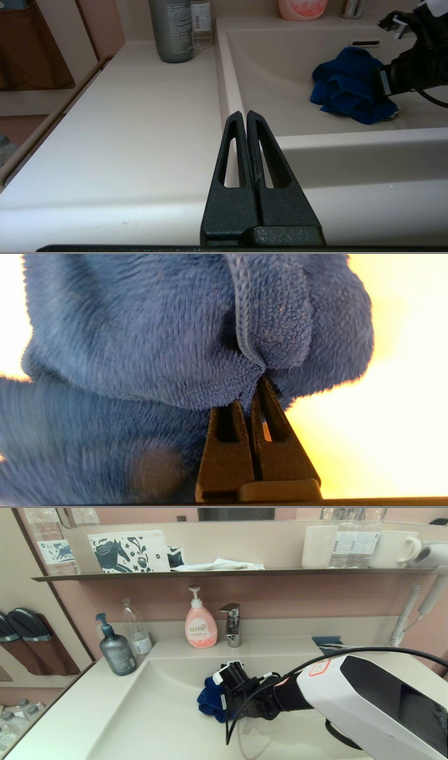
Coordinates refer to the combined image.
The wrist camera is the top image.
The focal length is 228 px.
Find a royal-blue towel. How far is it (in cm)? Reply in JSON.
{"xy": [350, 85], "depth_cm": 38.7}
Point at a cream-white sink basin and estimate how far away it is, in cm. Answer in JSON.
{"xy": [279, 88], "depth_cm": 47.6}
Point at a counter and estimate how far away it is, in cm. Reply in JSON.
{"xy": [122, 123], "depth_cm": 31.1}
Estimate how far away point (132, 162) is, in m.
0.256
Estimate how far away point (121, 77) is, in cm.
41.6
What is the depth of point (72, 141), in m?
0.283
